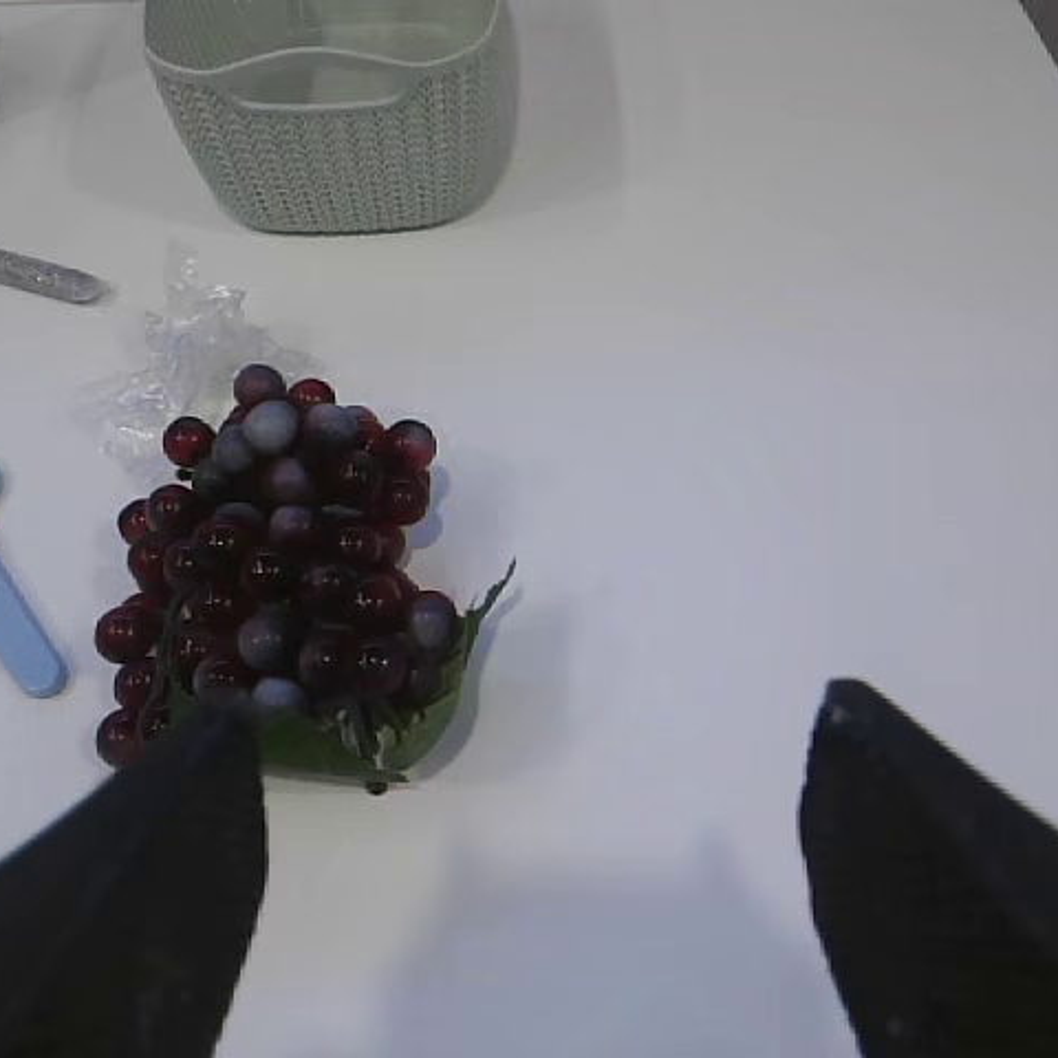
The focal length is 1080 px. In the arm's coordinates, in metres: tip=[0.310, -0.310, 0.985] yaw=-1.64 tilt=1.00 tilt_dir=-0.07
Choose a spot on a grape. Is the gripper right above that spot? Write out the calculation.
Grape: at (281, 565)
Going straight down, the gripper lands at: (513, 1001)
Error right in the picture ≈ -0.071 m
Error up in the picture ≈ 0.118 m
Picture right, in the arm's axes = (cos(yaw), sin(yaw)) = (cos(-1.64), sin(-1.64)) = (-0.069, -0.998)
Picture up, in the arm's axes = (-sin(yaw), cos(yaw)) = (0.998, -0.069)
Move = error right * picture right + error up * picture up = -0.071 * (-0.069, -0.998) + 0.118 * (0.998, -0.069) = (0.123, 0.063) m
New position = tip + move = (0.310, -0.310) + (0.123, 0.063) = (0.433, -0.247) m
Distance to move = sqrt(0.123^2 + 0.063^2) = 0.138 m
Lined up (within 0.02 m)? 0.138 >= 0.02, so no
